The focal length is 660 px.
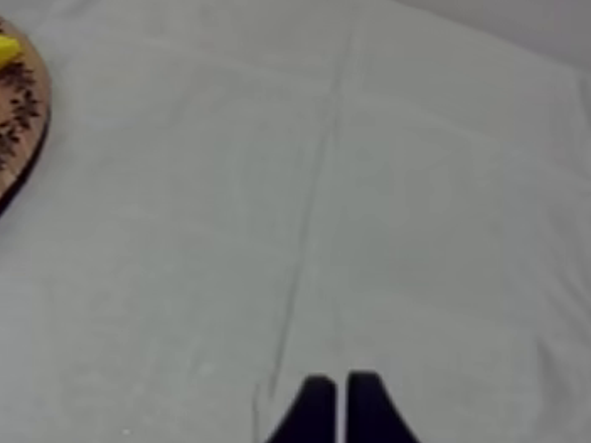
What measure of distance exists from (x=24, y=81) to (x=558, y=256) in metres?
0.360

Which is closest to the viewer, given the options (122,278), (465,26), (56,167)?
(122,278)

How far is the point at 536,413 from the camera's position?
0.302 m

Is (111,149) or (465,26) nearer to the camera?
(111,149)

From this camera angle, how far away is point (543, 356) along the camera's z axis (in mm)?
328

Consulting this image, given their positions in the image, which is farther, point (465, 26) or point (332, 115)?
point (465, 26)

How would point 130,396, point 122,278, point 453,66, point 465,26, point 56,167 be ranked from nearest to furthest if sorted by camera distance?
1. point 130,396
2. point 122,278
3. point 56,167
4. point 453,66
5. point 465,26

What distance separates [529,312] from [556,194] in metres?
0.124

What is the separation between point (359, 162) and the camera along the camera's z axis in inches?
16.40

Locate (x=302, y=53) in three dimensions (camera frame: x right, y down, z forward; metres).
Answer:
(0.004, -0.132, 0.504)

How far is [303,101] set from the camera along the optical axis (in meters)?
0.456

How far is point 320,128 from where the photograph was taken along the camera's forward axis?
1.434 feet

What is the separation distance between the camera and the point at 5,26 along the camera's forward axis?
0.433m

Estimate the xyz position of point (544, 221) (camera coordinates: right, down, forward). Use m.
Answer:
(0.164, -0.001, 0.412)

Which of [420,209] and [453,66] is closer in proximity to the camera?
[420,209]

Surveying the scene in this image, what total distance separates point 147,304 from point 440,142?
0.803 feet

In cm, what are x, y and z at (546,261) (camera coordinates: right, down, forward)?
(15.4, 2.4, 38.2)

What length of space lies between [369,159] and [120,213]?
16.3cm

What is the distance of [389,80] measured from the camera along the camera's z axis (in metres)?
0.500

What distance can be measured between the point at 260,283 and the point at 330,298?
37 mm

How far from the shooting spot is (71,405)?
0.267m

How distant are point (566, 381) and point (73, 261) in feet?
0.869

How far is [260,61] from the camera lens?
484 millimetres
